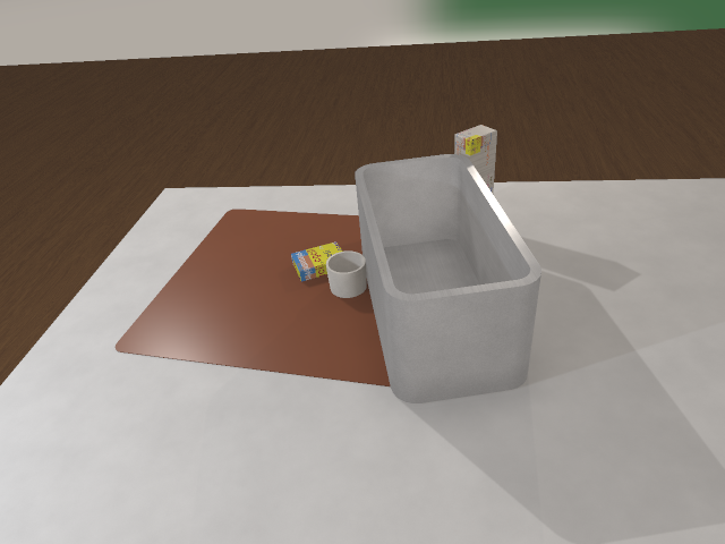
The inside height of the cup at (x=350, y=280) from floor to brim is 3.3 centimetres.
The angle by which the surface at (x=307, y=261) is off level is 0°.
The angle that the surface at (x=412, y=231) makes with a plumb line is 0°.
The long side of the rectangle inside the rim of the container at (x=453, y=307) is 24.6 centimetres.
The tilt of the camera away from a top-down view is 54°.
